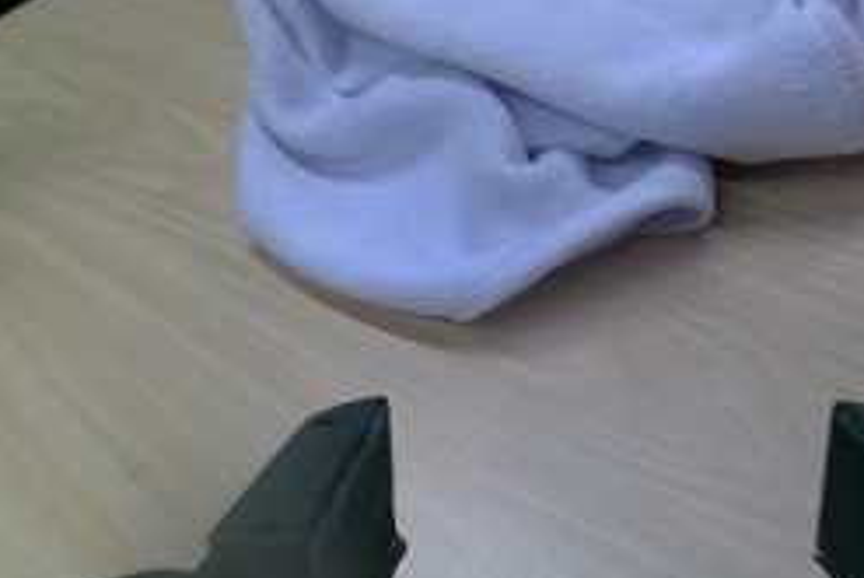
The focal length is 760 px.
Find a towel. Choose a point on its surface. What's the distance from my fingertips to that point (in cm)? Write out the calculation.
Where the fingertips would meet: at (601, 450), depth: about 11.2 cm
Towel: at (589, 106), depth: about 20.1 cm
Forward = object depth - fingertip depth = 20.1 - 11.2 = 8.9 cm
Right of the fingertips: about 0.4 cm
Down from the fingertips: about -8.5 cm
Total distance = sqrt(forward^2 + right^2 + down^2) = sqrt(8.9^2 + 0.4^2 + (-8.5)^2) = 12.3 cm
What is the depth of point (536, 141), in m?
0.22
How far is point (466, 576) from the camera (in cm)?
16.3
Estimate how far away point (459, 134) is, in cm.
22.1
